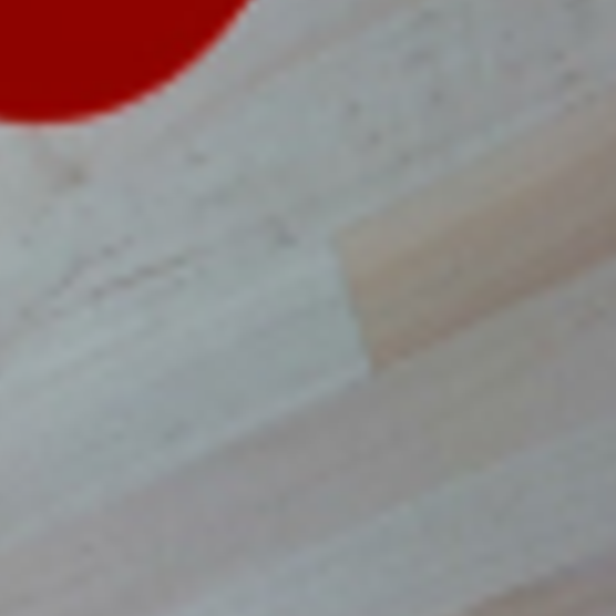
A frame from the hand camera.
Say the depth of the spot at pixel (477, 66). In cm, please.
30.1 centimetres.
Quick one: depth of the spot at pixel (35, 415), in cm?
33.4 centimetres.
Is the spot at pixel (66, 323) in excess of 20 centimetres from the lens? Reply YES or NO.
YES.
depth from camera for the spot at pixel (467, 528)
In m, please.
0.360 metres.
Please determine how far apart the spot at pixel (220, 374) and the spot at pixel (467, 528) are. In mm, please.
80 millimetres.
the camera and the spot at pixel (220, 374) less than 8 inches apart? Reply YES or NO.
NO.
